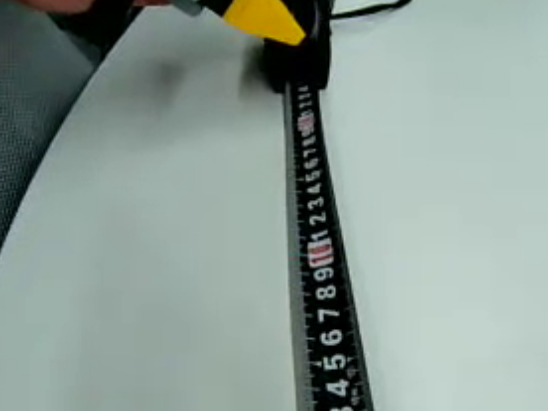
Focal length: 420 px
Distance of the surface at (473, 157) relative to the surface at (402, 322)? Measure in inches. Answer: 4.6 inches
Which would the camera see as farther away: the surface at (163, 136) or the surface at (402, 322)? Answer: The surface at (163, 136)
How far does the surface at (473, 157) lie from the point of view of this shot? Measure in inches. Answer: 8.8 inches
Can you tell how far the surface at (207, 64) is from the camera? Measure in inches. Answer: 13.5 inches
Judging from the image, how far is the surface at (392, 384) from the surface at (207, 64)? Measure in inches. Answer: 11.5 inches
